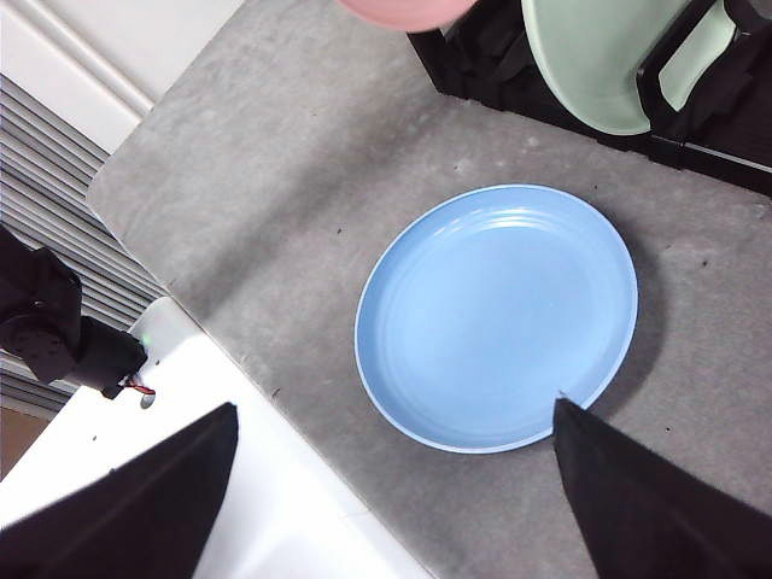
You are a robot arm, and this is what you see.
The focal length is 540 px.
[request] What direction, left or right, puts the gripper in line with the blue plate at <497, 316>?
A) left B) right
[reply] B) right
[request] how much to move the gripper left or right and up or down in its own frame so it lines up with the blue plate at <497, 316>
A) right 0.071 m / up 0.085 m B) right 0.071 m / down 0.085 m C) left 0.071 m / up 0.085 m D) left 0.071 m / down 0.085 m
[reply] B) right 0.071 m / down 0.085 m
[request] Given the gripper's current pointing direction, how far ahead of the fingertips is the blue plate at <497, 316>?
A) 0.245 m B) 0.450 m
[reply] A) 0.245 m
